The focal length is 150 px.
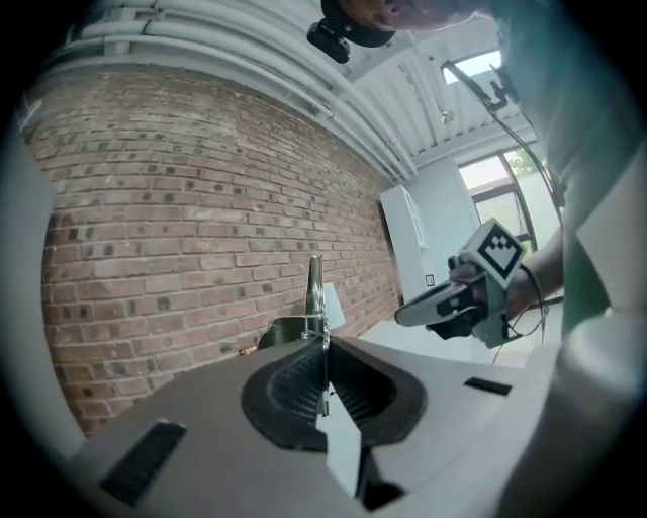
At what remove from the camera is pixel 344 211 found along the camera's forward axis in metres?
1.086

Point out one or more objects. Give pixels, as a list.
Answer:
- strip (314, 288)

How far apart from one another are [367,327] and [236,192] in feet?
3.598

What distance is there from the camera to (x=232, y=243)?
518 mm

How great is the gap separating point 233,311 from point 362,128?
6.096ft

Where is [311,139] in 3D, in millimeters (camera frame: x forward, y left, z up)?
(1024, 105, 955)

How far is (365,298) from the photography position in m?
1.041

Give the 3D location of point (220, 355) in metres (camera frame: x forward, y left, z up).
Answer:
(0.401, 0.349, -0.323)

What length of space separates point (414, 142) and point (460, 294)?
9.825 feet

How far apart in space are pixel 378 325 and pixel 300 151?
1316 millimetres

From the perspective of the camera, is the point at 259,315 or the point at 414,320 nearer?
the point at 414,320

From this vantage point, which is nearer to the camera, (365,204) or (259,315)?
(259,315)

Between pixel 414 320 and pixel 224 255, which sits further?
pixel 224 255

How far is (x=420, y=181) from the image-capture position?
225.9 centimetres

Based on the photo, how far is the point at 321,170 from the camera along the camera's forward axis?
3.320 feet

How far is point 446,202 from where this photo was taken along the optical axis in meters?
2.034

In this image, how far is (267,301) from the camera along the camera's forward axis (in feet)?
1.866

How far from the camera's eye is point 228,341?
43.5 centimetres
